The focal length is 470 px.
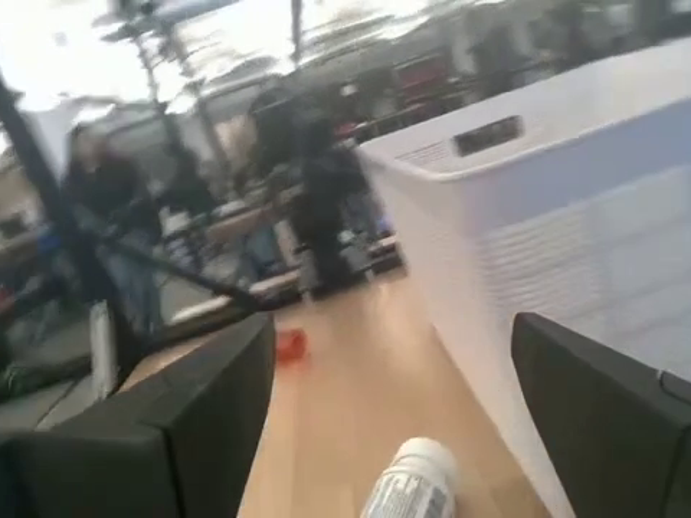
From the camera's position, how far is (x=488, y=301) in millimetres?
199

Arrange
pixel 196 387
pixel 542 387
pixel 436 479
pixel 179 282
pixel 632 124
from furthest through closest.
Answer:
pixel 179 282 → pixel 436 479 → pixel 632 124 → pixel 542 387 → pixel 196 387

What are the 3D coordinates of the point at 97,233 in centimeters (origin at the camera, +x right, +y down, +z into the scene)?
(-38.0, -3.9, 72.2)

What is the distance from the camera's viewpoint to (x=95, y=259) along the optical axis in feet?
2.382

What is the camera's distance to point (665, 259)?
0.191 m

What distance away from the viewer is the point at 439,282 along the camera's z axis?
313mm

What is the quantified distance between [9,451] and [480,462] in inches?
13.33

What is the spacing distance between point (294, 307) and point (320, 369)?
23.9 centimetres

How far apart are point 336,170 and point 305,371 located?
268mm

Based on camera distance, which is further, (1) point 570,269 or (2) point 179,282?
(2) point 179,282

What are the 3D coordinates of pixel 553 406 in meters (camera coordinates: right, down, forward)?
(0.041, 0.029, 0.089)

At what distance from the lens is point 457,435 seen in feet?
1.168

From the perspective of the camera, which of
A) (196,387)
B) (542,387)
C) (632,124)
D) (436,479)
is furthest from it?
(436,479)

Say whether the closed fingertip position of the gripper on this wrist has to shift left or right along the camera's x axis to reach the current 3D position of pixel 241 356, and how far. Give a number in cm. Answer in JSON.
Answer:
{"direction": "left", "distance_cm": 3.1}

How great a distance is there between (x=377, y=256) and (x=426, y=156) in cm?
29.3

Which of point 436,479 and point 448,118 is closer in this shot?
point 436,479

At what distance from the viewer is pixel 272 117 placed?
631 millimetres

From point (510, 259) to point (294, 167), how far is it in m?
0.483

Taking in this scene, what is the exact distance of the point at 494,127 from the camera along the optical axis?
0.512 meters

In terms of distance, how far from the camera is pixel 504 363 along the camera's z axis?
0.732 ft

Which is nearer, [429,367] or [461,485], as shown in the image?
[461,485]

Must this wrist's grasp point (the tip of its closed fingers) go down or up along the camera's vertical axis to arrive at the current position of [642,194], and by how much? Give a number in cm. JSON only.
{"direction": "up", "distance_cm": 4.4}

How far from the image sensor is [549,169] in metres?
0.173

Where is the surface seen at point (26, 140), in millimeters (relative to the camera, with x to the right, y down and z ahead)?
(-451, -168, 666)

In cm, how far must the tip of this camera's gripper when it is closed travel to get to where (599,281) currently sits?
12.6

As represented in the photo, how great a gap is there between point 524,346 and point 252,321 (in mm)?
59

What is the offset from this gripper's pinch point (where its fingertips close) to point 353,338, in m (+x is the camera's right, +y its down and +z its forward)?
(-0.004, 0.080, 0.468)
